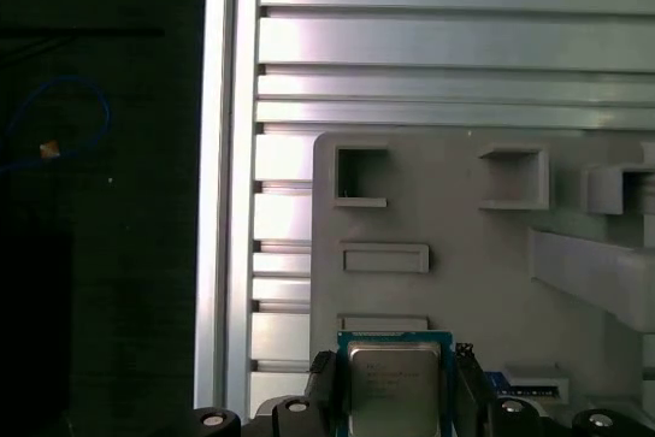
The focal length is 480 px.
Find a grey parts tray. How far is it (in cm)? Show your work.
Pixel: (540, 247)
Opposite edges: (513, 362), (519, 133)
Size in pixels = √((519 − 513)² + (362 − 133)²) = 229 px
True size ≈ 15.1 cm
Depth = focal length × true size ÷ size in pixels = 480 × 15.1 ÷ 229 = 31.7 cm
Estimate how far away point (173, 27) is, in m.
1.193
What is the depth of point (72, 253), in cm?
117.9
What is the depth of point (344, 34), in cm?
32.2
